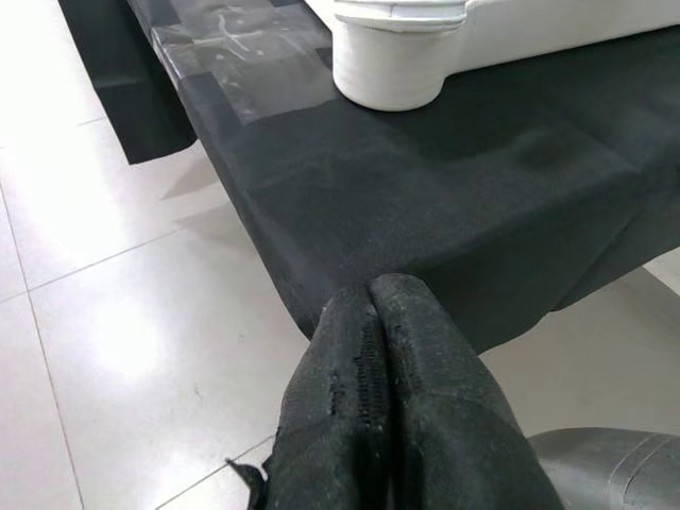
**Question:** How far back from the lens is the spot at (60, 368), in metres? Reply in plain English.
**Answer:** Relative to the camera, the spot at (60, 368) sits at a depth of 0.785 metres.

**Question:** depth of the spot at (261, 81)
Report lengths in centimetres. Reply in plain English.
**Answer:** The spot at (261, 81) has a depth from the camera of 24.5 centimetres.

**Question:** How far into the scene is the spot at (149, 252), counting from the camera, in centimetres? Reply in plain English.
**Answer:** The spot at (149, 252) is at a depth of 91.8 centimetres.

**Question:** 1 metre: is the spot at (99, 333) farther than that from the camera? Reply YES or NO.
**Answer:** NO

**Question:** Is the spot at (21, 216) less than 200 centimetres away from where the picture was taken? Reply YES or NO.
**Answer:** YES

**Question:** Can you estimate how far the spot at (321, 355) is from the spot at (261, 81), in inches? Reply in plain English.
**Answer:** As the crow flies, the spot at (261, 81) to the spot at (321, 355) is 8.5 inches.

